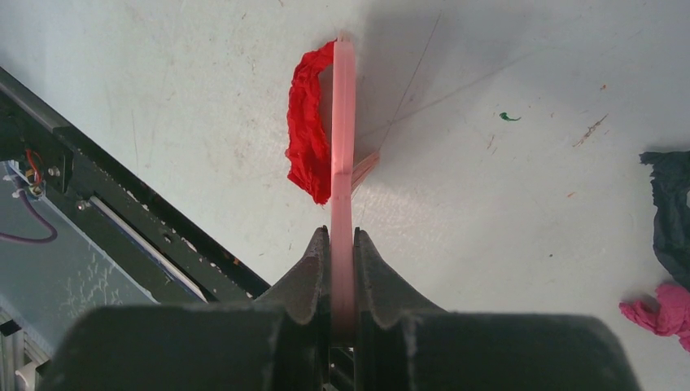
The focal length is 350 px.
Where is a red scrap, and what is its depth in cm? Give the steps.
Position in the image: (307, 152)
Opposite edges: (307, 192), (310, 52)
Apparent size = √((310 - 307)² + (192 - 52)²) = 140 px
True size ≈ 10.4 cm
Depth = focal length × true size / apparent size = 350 × 10.4 / 140 = 26.0 cm
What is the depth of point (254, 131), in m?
0.312
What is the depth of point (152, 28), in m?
0.329
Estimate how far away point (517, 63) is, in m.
0.213
